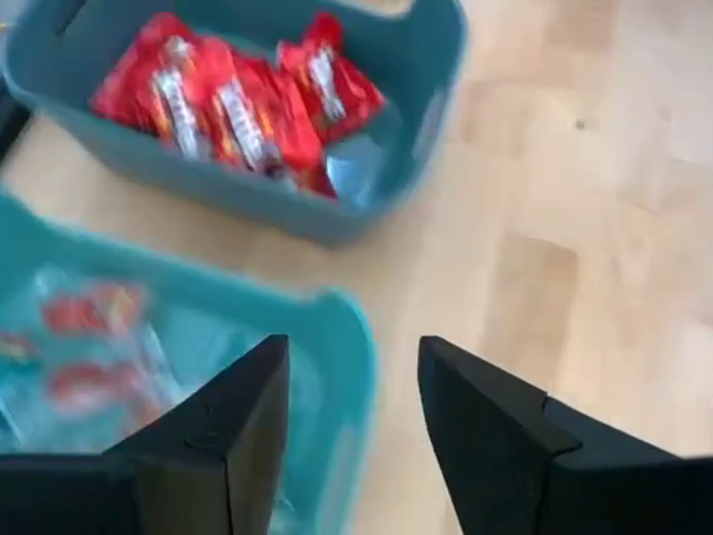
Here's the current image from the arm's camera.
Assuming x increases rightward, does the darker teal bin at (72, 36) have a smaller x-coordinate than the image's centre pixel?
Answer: Yes
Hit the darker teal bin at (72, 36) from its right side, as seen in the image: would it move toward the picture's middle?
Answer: No
